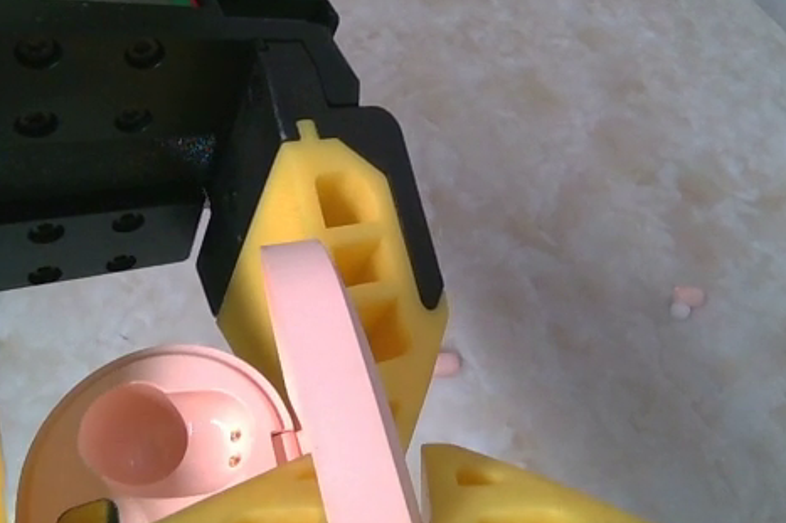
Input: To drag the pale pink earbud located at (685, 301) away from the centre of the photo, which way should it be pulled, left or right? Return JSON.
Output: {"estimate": "right"}
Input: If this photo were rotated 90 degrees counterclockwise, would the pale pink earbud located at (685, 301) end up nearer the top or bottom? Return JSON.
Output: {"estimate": "top"}
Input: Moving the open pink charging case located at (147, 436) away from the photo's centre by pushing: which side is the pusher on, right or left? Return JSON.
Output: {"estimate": "right"}
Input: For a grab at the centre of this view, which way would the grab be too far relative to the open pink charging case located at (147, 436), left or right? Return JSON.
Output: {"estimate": "right"}
